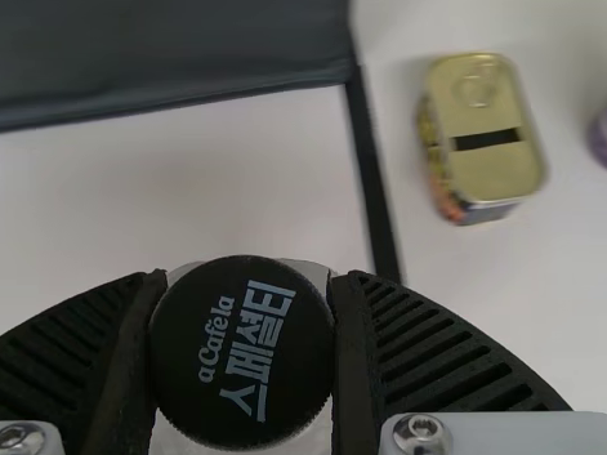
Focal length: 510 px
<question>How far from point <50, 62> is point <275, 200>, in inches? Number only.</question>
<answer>6.7</answer>
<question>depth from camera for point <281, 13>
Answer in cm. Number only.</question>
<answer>31.6</answer>
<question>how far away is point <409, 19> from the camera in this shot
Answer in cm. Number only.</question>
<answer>39.8</answer>
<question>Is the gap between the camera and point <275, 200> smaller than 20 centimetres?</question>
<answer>No</answer>
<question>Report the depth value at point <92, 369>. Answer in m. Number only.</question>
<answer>0.082</answer>
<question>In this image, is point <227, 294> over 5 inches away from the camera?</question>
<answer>No</answer>
